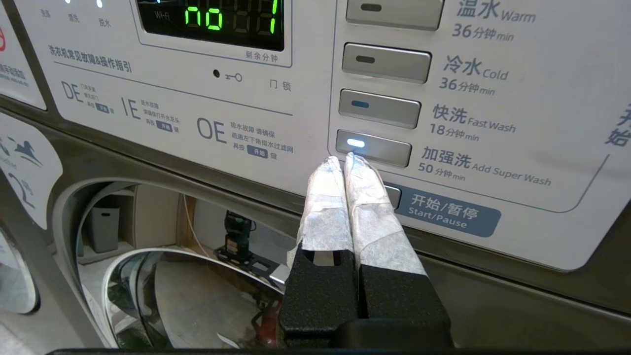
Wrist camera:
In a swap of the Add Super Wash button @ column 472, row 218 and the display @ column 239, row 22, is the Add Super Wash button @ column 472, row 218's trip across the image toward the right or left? Left.
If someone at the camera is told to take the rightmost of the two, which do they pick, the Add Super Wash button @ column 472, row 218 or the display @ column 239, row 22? The Add Super Wash button.
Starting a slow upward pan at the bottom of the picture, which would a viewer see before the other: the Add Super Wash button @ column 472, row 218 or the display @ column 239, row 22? The Add Super Wash button.
